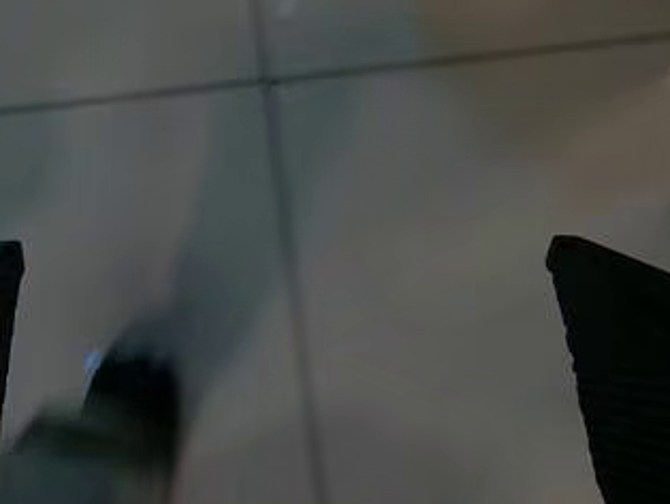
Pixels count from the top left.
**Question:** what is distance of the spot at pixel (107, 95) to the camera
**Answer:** The depth is 26.3 in.

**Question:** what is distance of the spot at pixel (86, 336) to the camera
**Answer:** The depth is 25.8 in.

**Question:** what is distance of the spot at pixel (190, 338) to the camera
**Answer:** The depth is 26.3 in.

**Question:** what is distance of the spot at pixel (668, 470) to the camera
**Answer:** The depth is 3.7 in.

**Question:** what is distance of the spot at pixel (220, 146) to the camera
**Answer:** The depth is 26.7 in.

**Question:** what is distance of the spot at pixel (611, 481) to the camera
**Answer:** The depth is 4.2 in.

